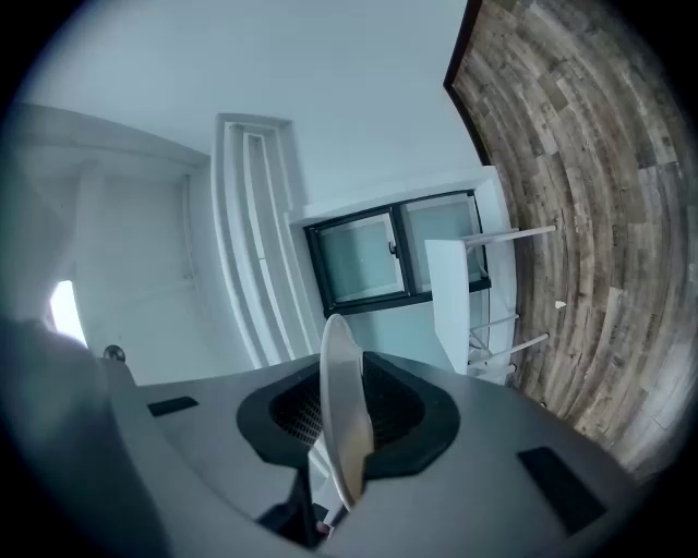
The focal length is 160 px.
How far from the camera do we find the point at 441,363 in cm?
161.2

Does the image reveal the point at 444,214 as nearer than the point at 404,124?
No

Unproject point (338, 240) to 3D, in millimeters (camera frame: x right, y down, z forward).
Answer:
(-126, -347, 1612)

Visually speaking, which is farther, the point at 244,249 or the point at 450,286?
the point at 244,249

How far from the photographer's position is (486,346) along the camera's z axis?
1455 millimetres

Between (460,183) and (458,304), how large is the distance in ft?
3.172

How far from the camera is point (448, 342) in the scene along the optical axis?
0.973 m

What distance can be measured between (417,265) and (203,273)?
7.645ft

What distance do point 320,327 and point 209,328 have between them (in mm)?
1411

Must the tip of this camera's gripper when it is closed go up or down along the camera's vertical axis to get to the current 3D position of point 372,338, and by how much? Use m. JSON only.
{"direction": "down", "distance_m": 0.635}

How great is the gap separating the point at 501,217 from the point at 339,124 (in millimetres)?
1517

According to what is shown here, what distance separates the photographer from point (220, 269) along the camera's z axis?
1.471m

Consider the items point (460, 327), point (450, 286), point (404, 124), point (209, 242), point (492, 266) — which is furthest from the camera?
point (209, 242)

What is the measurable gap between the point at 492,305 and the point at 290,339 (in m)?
1.972

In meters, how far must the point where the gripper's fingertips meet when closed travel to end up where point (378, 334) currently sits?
1.712

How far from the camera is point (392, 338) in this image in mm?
1670

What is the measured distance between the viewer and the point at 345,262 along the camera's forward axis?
1.639 metres

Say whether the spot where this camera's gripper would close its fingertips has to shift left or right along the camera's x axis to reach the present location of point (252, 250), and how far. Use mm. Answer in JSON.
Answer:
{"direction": "left", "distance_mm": 748}

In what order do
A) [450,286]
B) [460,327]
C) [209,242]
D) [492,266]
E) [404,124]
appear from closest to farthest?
[460,327] → [450,286] → [404,124] → [492,266] → [209,242]

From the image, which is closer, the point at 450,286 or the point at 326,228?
the point at 450,286

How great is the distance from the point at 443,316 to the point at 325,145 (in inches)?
64.41

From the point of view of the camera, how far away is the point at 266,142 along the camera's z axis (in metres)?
1.266

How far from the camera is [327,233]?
1.620 metres

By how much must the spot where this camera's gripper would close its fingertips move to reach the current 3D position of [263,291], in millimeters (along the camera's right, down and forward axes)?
(-673, 74, 1076)

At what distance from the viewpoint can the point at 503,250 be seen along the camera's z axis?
3.477 ft

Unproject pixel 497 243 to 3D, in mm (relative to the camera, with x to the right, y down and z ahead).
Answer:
(1242, -268, 1114)

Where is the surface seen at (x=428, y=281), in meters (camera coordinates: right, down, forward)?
(0.750, 0.065, 1.523)
